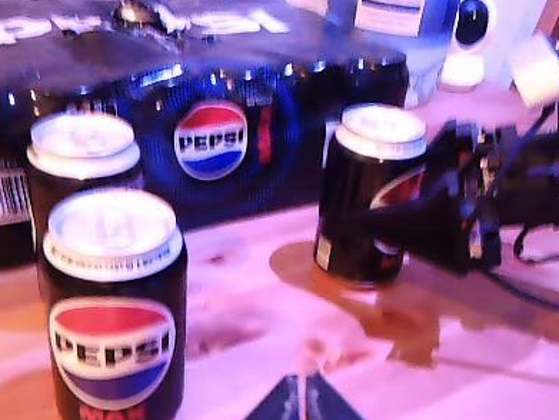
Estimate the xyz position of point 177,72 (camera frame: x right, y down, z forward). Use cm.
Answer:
(-7.0, -9.5, 45.5)

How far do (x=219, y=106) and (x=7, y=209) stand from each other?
0.522ft

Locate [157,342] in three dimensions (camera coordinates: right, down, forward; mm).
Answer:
(-55, 60, 290)

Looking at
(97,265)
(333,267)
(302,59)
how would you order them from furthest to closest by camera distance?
(302,59) → (333,267) → (97,265)

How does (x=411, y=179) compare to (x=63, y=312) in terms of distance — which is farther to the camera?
(x=411, y=179)

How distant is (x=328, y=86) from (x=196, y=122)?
11.6 centimetres

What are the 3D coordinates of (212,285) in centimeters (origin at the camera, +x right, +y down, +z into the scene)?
(-4.6, 5.2, 44.2)

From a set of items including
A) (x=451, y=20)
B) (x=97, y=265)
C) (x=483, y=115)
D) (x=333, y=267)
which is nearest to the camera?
(x=97, y=265)

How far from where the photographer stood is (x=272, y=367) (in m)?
0.375

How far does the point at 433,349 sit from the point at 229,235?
0.180m

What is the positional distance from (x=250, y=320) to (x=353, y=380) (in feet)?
0.258

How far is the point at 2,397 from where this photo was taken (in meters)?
0.335

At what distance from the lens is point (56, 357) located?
0.292 m

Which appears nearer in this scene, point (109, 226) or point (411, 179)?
point (109, 226)

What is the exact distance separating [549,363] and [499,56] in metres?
0.671

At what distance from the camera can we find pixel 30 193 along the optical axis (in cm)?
35.6

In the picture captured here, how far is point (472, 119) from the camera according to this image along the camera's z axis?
783mm

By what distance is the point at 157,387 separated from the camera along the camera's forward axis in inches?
11.99

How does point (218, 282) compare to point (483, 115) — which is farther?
point (483, 115)

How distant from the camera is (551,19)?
0.966 metres

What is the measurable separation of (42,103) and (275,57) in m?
0.186

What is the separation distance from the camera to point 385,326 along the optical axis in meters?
0.421

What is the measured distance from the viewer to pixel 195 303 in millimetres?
420
